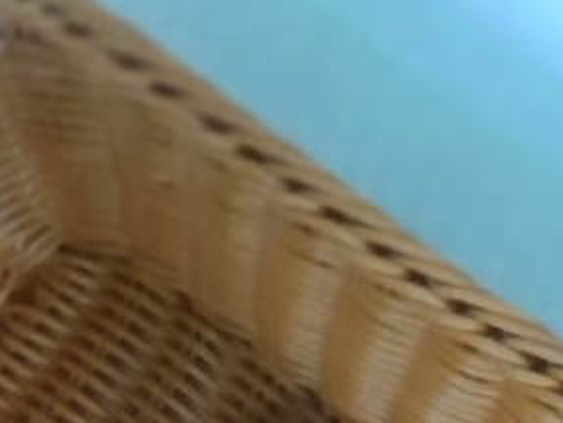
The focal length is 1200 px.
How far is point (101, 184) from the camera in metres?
0.330

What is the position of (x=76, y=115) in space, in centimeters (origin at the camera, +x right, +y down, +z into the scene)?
(-5.1, -2.4, 30.6)

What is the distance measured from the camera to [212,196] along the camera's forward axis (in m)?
0.299

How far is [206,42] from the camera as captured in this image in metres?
0.380

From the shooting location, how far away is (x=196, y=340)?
1.161 feet

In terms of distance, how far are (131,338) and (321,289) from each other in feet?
0.259

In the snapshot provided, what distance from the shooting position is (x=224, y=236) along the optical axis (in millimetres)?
312

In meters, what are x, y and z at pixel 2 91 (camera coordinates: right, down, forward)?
(-0.069, -0.030, 0.309)

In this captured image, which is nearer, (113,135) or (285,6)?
(113,135)

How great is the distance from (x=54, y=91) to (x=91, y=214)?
0.175 ft

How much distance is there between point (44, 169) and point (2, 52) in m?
0.045

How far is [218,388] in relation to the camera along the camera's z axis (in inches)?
13.80

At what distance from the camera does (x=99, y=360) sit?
1.158 ft

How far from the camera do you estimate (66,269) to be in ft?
1.181

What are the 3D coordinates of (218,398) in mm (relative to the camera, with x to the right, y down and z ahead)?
(-18, 54, 350)

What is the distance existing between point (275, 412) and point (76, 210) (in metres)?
0.081

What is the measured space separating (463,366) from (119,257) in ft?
0.404

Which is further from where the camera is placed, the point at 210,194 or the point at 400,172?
the point at 400,172

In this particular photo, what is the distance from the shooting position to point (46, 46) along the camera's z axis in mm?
290

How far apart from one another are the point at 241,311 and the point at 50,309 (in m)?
0.059
